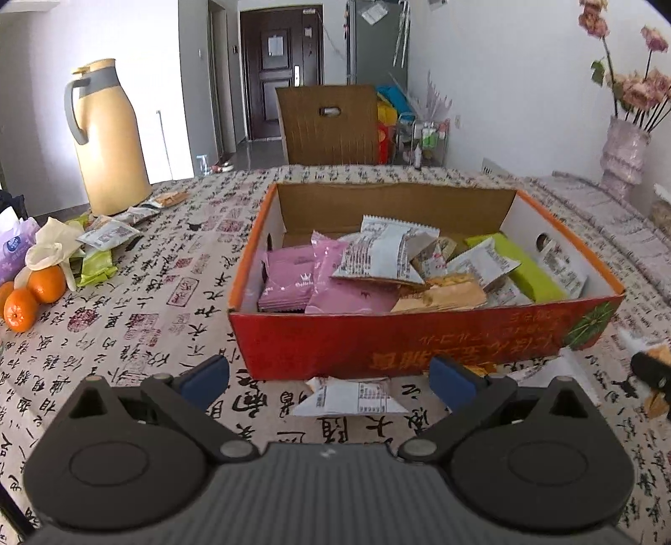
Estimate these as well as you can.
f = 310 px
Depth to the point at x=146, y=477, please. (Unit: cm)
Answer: 4.3 cm
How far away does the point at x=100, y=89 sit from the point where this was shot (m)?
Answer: 0.369 m
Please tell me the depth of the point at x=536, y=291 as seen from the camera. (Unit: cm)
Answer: 22.9 cm
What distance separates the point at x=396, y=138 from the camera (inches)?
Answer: 84.8 in
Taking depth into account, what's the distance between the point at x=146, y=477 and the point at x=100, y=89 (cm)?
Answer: 63.0 cm
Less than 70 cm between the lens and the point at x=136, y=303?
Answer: yes
